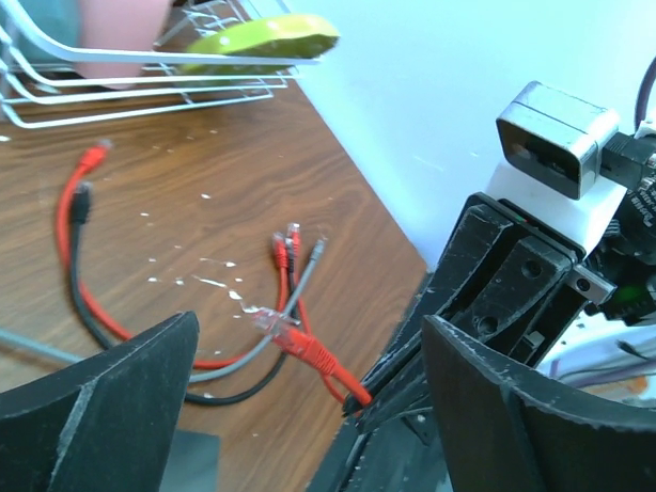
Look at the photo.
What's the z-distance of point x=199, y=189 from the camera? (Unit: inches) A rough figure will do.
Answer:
18 inches
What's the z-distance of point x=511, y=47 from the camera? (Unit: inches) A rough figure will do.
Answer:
25 inches
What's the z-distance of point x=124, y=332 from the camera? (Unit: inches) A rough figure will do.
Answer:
13 inches
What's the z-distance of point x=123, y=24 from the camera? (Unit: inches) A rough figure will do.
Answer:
14 inches
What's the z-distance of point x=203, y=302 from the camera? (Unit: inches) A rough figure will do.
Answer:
15 inches
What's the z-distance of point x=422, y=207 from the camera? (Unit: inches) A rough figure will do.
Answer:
32 inches
